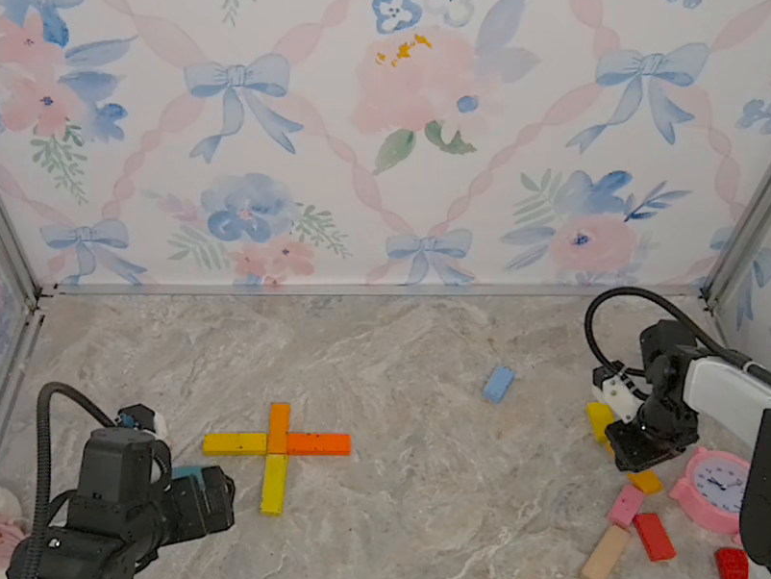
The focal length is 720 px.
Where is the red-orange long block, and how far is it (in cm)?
(298, 442), 102.6 cm
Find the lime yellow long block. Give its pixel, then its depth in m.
(275, 474), 0.997 m
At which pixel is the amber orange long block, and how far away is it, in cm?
(282, 425), 105.4 cm
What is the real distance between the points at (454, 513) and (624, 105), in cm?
61.4
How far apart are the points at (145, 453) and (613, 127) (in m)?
0.81
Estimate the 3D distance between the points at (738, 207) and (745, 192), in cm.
2.9
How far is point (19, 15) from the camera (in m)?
0.90
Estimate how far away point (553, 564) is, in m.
0.93
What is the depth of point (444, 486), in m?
1.00
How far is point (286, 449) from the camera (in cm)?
101.8
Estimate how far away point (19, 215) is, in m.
1.14
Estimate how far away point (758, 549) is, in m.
0.58
